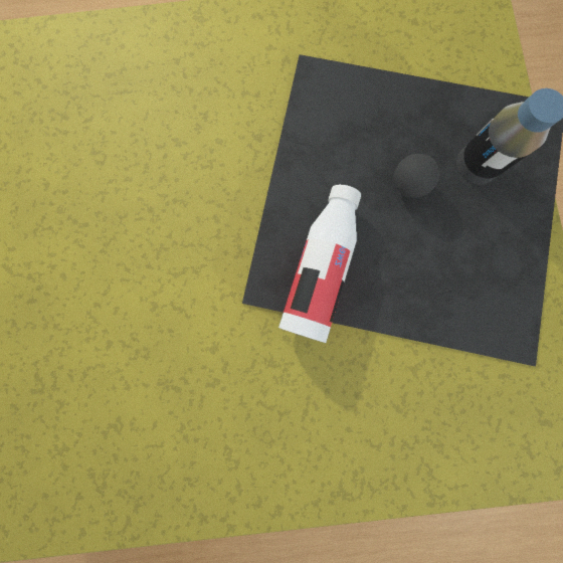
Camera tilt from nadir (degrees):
7°
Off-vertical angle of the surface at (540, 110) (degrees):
90°
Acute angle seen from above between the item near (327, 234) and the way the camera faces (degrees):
22°
